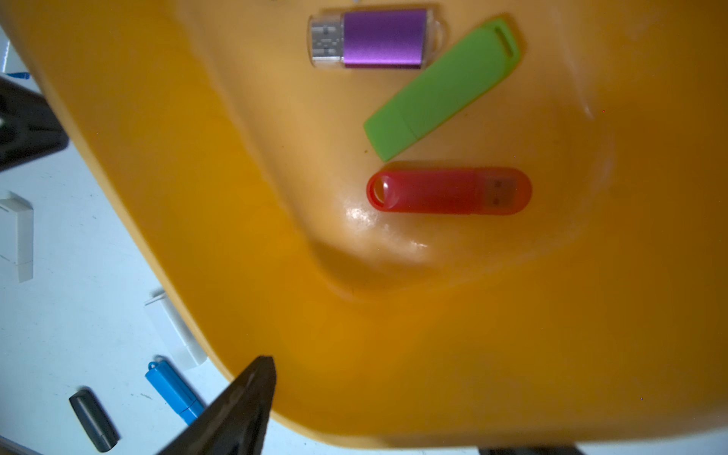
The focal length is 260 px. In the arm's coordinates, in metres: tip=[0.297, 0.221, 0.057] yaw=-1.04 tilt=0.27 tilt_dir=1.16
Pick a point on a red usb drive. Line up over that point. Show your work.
Red usb drive: at (461, 190)
Where the gripper would land: (379, 300)
Gap right in the picture ≈ 0.037 m
Gap up in the picture ≈ 0.058 m
Picture right, in the arm's axes = (cos(yaw), sin(yaw)) = (cos(-1.04), sin(-1.04)) = (0.506, -0.862)
Picture up, in the arm's axes = (-sin(yaw), cos(yaw)) = (0.862, 0.506)
Move = gap right * picture right + gap up * picture up = 0.037 * (0.506, -0.862) + 0.058 * (0.862, 0.506) = (0.069, -0.003) m
Goal = tip + move = (0.297, 0.221) + (0.069, -0.003) = (0.366, 0.218) m
Length of the move = sqrt(0.069^2 + (-0.003)^2) = 0.069 m
Lined up to begin with (within 0.02 m)? 0.069 >= 0.02, so no
